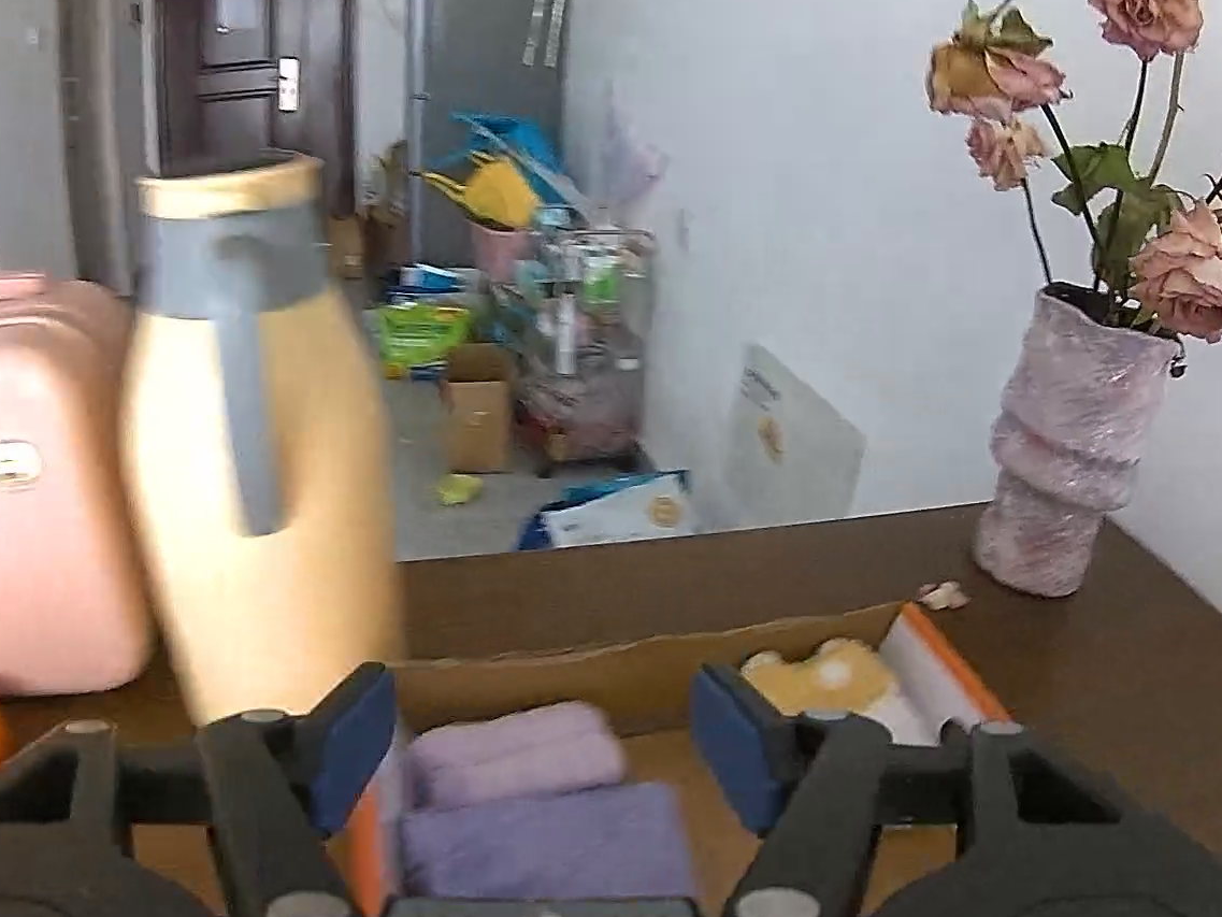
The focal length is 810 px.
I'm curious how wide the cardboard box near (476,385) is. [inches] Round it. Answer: Maybe 7 inches.
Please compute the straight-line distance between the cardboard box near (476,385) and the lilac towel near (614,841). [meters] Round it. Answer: About 1.80 meters apart.
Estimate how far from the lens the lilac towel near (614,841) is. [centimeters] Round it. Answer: Close to 35 centimeters.
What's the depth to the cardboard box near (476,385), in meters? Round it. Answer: I'd estimate 2.09 meters.
